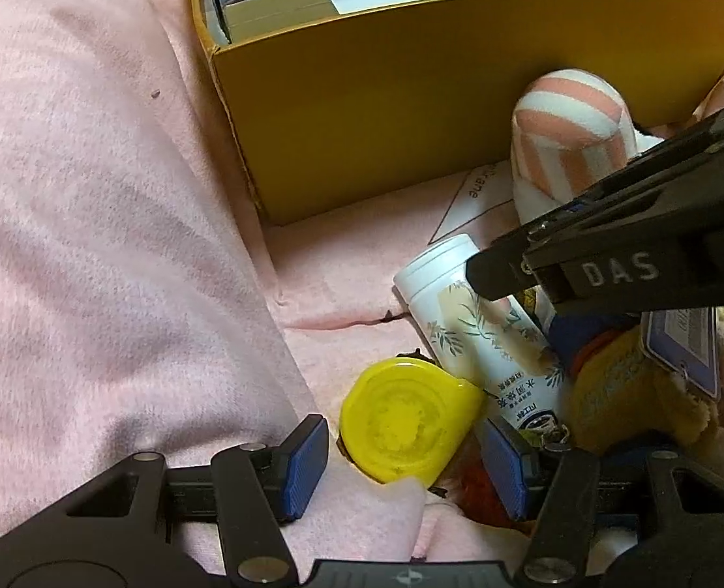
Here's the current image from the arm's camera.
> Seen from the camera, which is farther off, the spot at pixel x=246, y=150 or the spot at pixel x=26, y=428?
spot at pixel x=246, y=150
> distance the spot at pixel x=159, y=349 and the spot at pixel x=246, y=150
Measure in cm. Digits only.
9.6
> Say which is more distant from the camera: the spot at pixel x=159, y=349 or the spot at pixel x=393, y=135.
spot at pixel x=393, y=135
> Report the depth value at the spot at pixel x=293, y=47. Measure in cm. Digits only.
14.2
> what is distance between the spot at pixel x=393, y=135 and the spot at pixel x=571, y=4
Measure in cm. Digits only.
9.3
